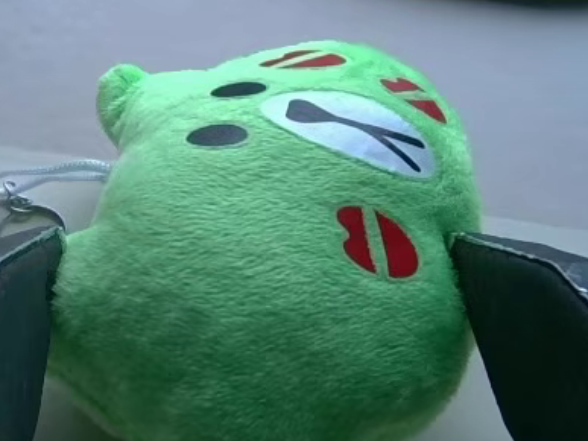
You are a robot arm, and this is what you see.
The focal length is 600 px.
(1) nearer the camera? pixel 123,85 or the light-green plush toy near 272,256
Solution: The light-green plush toy near 272,256.
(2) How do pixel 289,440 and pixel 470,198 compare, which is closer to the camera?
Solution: Pixel 289,440.
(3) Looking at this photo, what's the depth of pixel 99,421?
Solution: Roughly 3.7 inches.
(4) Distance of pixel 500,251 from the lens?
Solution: Roughly 3.7 inches.
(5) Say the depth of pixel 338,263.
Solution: Roughly 3.5 inches.
